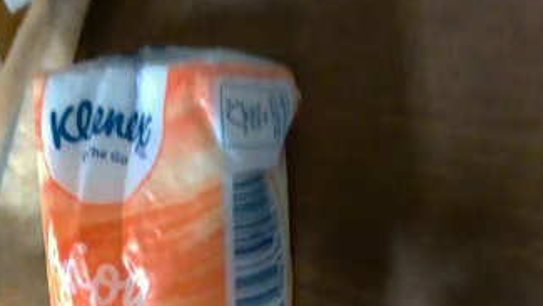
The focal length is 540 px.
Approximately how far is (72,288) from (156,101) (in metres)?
0.04

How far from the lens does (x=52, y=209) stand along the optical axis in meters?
0.10

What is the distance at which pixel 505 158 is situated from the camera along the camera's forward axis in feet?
0.31

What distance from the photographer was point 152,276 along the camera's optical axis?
0.10 meters

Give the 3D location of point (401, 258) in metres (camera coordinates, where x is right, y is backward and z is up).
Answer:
(0.023, -0.104, -0.019)

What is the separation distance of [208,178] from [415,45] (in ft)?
0.14

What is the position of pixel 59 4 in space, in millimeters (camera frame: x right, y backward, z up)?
(-47, -115, 33)

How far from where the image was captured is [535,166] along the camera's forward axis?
0.302 ft

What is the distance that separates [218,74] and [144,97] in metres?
0.01

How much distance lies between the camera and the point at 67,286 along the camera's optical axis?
0.339ft

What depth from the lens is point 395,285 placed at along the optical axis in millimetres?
105

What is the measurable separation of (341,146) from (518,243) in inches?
1.30

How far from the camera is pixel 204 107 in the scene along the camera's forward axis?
0.09 m

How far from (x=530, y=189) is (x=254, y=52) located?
55mm

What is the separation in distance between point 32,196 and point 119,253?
2.16 inches

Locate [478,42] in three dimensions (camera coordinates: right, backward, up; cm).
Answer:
(3.2, -9.4, 1.7)

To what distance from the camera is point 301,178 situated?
11.2 cm

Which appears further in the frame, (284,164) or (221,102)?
(284,164)

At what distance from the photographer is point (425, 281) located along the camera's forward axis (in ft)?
0.33
